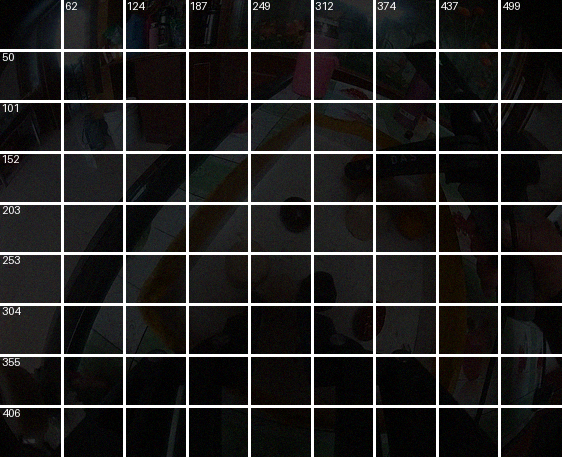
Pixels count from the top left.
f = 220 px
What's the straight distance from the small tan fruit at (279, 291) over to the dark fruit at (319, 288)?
2.6 centimeters.

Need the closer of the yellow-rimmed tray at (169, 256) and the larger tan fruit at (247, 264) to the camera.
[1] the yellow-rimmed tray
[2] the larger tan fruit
[1] the yellow-rimmed tray

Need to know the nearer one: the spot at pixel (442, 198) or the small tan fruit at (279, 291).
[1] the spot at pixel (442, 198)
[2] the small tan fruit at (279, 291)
[2] the small tan fruit at (279, 291)

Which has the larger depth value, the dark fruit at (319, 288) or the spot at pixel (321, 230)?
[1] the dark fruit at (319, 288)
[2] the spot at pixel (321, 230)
[2] the spot at pixel (321, 230)

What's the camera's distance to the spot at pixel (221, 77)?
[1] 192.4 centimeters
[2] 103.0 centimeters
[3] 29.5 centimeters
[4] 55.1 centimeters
[2] 103.0 centimeters

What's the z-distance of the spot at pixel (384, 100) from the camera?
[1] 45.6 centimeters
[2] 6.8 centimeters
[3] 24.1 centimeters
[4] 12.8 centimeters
[1] 45.6 centimeters

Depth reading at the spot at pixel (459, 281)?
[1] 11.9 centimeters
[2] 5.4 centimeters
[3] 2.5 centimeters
[1] 11.9 centimeters

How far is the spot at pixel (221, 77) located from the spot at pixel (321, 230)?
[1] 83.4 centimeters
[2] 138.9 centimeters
[2] 138.9 centimeters

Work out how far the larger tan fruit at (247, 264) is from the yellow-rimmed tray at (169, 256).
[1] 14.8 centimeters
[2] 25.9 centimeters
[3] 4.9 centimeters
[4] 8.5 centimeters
[3] 4.9 centimeters

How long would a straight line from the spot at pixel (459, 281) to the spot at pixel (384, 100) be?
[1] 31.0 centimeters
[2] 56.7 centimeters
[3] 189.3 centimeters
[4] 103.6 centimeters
[2] 56.7 centimeters

